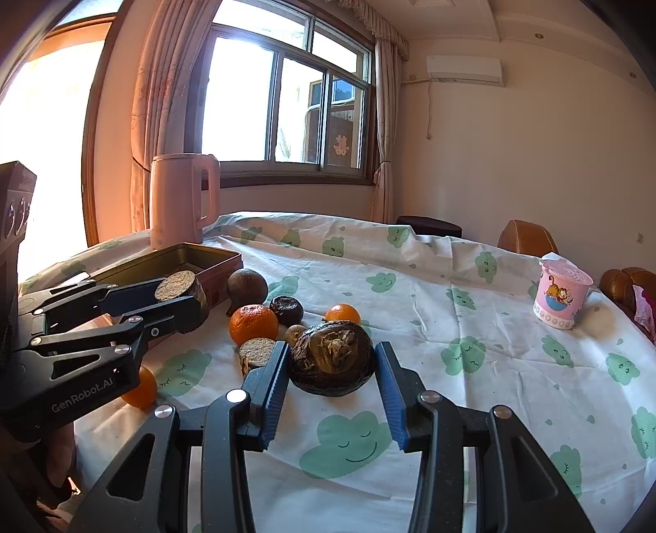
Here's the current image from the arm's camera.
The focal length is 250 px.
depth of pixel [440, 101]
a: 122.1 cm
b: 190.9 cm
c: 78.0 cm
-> b: 190.9 cm
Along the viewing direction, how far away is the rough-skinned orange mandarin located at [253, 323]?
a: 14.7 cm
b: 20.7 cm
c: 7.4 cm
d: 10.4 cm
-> b: 20.7 cm
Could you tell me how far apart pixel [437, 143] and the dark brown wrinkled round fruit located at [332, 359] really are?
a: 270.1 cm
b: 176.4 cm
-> a: 270.1 cm
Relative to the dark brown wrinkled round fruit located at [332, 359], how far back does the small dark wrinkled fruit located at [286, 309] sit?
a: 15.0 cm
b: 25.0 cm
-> a: 15.0 cm
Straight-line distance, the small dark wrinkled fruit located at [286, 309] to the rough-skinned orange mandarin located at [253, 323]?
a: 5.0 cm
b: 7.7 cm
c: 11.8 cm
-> a: 5.0 cm
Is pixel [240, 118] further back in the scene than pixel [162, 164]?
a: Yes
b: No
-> a: Yes
